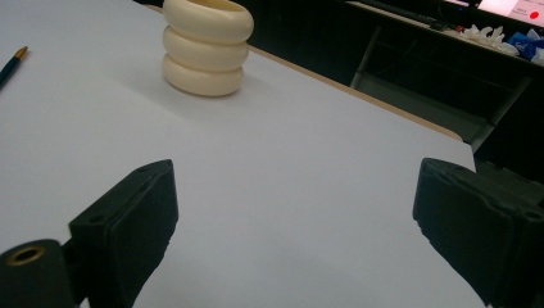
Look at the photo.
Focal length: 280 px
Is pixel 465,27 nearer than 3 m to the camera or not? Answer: yes
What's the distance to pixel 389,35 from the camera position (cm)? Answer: Approximately 163.8 cm.
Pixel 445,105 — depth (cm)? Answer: Pixel 445,105 sits about 161.5 cm away.
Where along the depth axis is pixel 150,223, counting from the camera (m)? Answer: Somewhere near 0.074 m.
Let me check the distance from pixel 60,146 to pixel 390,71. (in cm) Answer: About 184.2 cm, straight-line.
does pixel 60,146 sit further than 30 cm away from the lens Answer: no
